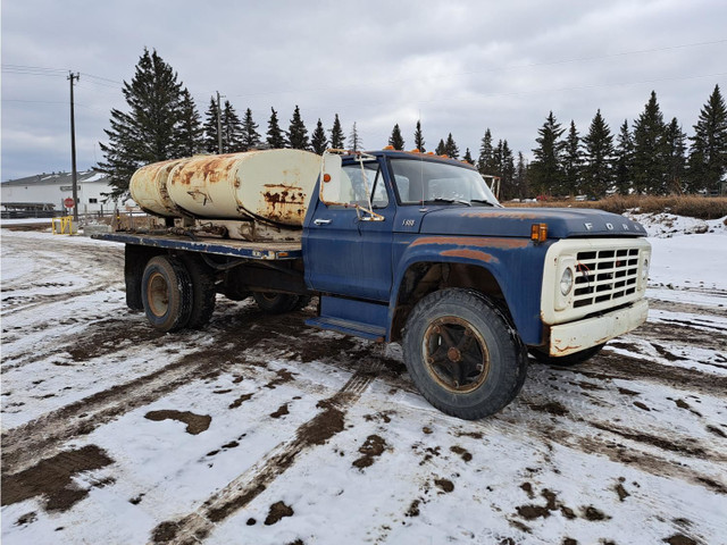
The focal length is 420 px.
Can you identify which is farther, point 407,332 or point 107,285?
point 107,285

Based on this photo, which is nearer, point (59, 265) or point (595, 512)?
point (595, 512)

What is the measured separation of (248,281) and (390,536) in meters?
4.22

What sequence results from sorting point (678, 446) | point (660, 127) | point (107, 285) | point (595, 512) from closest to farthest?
point (595, 512) → point (678, 446) → point (107, 285) → point (660, 127)

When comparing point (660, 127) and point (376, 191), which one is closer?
point (376, 191)

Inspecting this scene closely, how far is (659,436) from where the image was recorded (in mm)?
3014

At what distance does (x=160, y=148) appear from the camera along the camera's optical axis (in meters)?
36.1

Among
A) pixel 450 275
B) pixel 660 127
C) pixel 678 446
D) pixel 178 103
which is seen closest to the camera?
pixel 678 446

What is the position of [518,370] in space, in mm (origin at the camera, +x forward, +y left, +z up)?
(3059, -1122, -711)

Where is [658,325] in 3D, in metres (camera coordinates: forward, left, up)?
(5.79, -4.04, -0.72)

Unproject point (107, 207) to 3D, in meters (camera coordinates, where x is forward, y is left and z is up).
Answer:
(64.38, 39.02, 9.95)

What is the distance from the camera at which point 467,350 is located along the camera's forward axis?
3371 millimetres

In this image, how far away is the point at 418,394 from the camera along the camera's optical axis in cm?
378

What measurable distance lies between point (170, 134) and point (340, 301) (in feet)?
125

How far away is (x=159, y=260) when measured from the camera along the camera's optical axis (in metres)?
5.95

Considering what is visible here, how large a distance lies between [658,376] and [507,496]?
2659 millimetres

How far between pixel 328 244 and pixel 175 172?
10.2ft

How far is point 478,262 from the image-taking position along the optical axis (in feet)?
10.5

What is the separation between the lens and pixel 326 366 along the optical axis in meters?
4.51

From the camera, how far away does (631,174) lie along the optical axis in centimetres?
4981

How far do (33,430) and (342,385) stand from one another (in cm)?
242

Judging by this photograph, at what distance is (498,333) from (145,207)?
6.19 metres

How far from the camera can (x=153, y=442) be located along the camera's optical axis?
299cm
